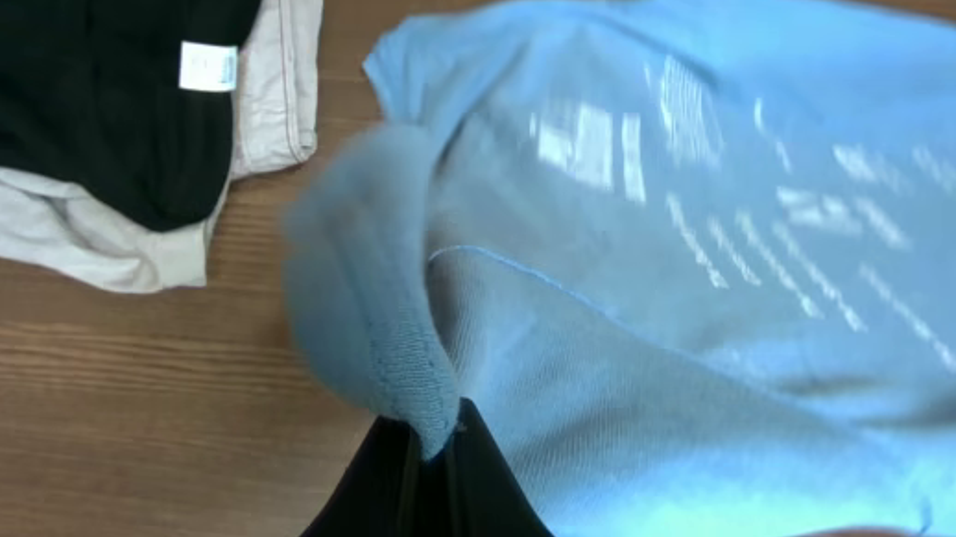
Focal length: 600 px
Direction check: does moving the white label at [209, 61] to the T-shirt at [656, 238] mean going left or right in the image? right
From the T-shirt at [656, 238], is the white label down or up in the frame? up
Fingers open to 6.5 cm. Is the white label too wide for them? no
